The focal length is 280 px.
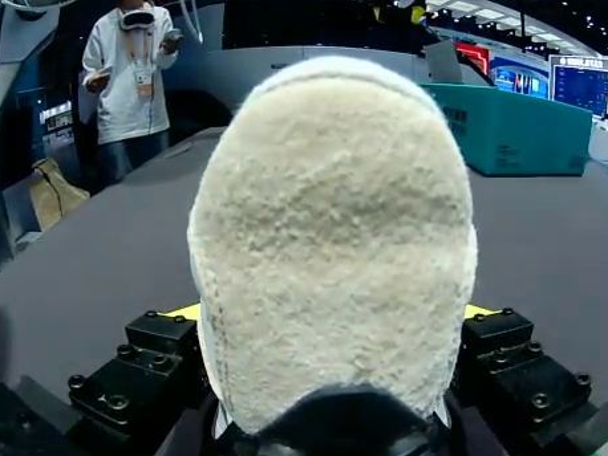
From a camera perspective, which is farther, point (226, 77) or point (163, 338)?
point (226, 77)

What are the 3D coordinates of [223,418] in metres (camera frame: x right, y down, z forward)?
(-0.026, 0.060, 0.071)

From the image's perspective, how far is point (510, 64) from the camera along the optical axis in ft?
12.504

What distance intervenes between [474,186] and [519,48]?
6.609 meters

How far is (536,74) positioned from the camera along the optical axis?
374.3 cm

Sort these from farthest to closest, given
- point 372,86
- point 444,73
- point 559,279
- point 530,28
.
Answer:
point 530,28, point 444,73, point 559,279, point 372,86

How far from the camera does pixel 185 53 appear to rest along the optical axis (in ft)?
6.924

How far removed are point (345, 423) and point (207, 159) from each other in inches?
20.24

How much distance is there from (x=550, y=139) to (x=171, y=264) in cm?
56.5

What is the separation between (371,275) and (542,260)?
0.220 meters

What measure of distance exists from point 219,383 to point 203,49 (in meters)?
2.802

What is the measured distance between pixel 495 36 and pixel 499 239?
6.390 meters

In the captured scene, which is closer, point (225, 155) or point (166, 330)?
point (225, 155)

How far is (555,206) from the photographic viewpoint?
25.6cm

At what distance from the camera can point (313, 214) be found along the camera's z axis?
53 millimetres

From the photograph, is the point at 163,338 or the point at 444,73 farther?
the point at 444,73

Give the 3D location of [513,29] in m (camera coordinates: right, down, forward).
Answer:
(4.377, -4.118, 3.568)

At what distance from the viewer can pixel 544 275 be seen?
15.7 cm

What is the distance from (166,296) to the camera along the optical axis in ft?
0.570

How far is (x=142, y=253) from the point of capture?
21.9 centimetres

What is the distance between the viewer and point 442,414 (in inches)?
2.55

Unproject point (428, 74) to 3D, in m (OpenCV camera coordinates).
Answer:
(1.180, -1.463, 2.222)

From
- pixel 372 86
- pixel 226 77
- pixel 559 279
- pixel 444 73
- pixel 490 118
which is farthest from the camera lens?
pixel 226 77
